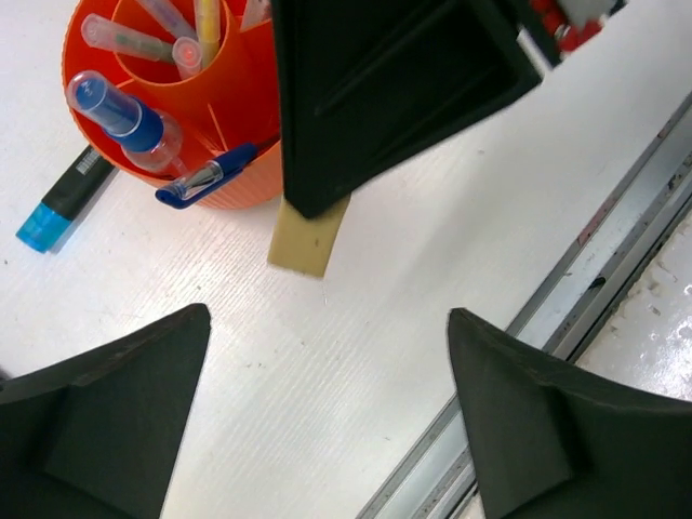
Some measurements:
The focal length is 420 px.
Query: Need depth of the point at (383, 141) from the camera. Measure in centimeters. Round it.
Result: 12 centimeters.
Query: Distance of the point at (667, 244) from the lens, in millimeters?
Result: I'd say 299 millimeters.
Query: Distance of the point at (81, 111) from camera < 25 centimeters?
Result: yes
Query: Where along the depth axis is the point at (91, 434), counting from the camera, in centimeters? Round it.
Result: Roughly 8 centimeters.
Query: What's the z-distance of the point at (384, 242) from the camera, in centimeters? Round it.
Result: Looks like 31 centimeters.
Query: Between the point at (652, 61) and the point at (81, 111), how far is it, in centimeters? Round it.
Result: roughly 38 centimeters
